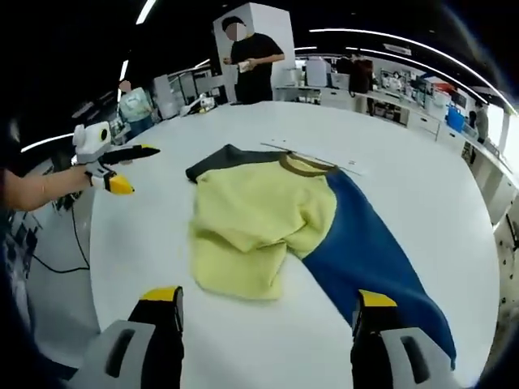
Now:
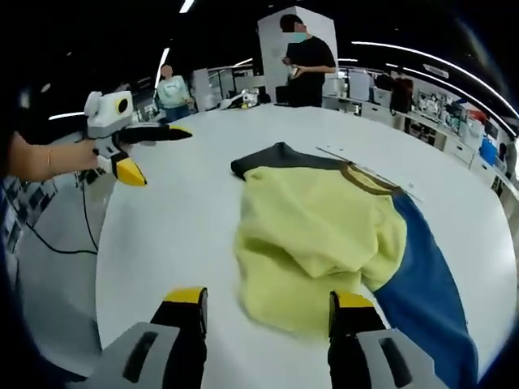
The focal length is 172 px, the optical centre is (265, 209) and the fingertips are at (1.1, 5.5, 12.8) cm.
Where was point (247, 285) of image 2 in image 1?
[198, 265]
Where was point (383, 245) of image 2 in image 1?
[309, 219]
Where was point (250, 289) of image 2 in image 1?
[201, 268]
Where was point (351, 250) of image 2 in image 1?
[275, 228]
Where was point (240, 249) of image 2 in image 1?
[193, 238]
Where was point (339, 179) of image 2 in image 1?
[276, 169]
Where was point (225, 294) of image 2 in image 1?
[185, 274]
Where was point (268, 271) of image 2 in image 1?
[213, 252]
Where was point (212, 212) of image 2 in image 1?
[172, 214]
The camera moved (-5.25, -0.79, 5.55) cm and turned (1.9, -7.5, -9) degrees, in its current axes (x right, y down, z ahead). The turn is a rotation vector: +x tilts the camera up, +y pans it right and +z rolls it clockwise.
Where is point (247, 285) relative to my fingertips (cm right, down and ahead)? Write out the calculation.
In image 1: (198, 265)
Lens distortion: too large to triangulate
Estimated depth ≈ 15.6 cm
Right of the camera ≈ -1.7 cm
Down from the camera ≈ 7.4 cm
From the fingertips = (right, down, depth) - fingertips = (-1.7, 7.4, 15.6) - (1.1, 5.5, 12.8) = (-2.8, 1.9, 2.8) cm
Between the fingers? no
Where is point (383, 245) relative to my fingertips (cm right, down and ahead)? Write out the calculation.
In image 1: (309, 219)
Lens distortion: too large to triangulate
Estimated depth ≈ 16.3 cm
Right of the camera ≈ 13.7 cm
Down from the camera ≈ 4.1 cm
From the fingertips = (right, down, depth) - fingertips = (13.7, 4.1, 16.3) - (1.1, 5.5, 12.8) = (12.6, -1.4, 3.5) cm
Between the fingers? no
